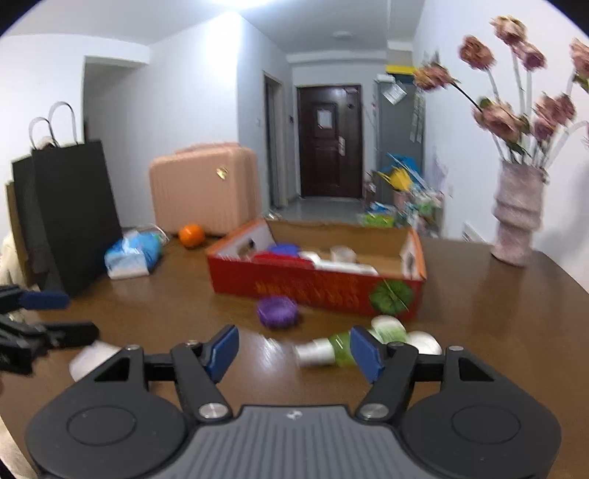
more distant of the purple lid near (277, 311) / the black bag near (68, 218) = the black bag
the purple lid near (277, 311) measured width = 5 centimeters
